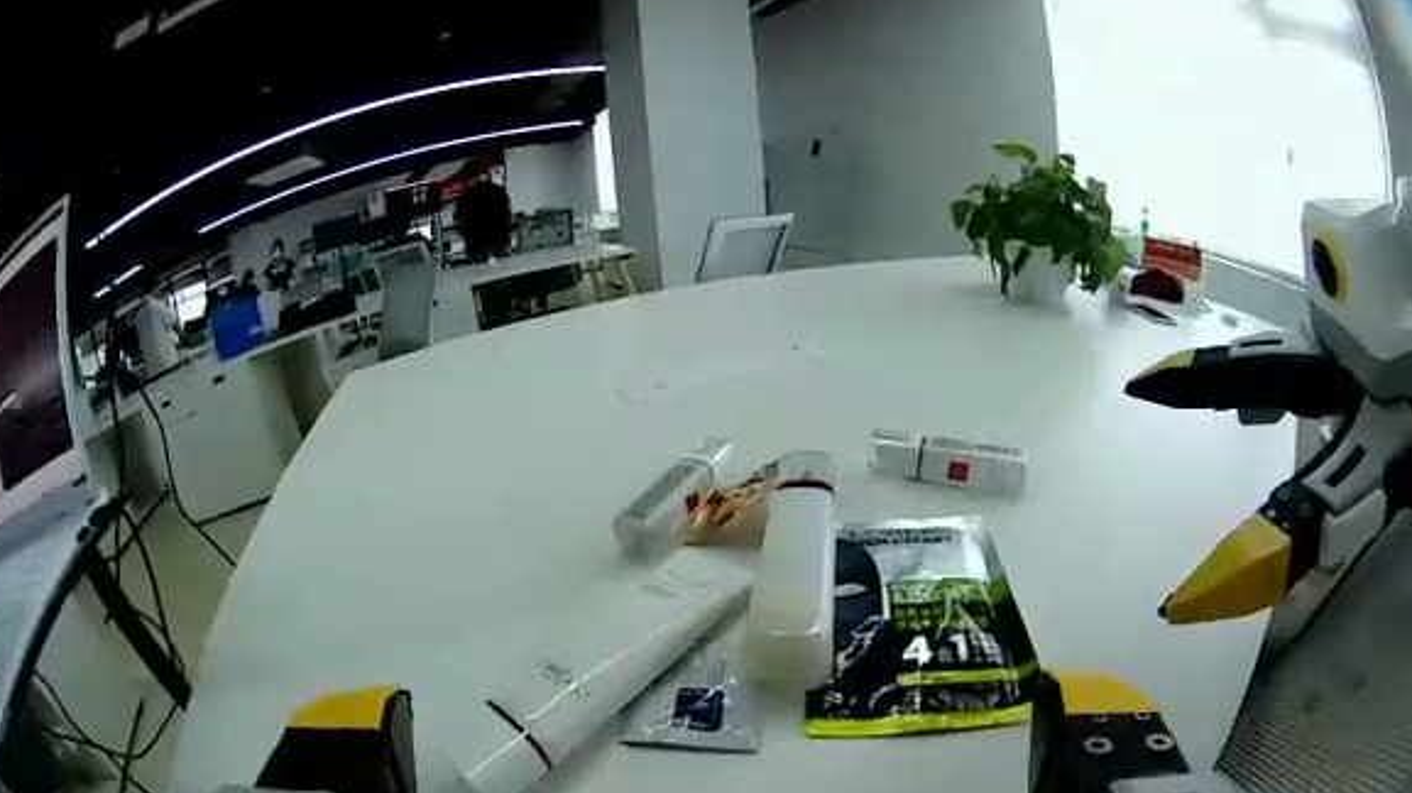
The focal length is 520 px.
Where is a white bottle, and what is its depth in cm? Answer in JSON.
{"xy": [791, 600], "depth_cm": 22.0}
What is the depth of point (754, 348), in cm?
68.5
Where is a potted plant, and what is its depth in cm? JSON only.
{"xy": [1041, 233], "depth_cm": 78.4}
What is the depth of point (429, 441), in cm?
51.2
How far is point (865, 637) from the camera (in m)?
0.240
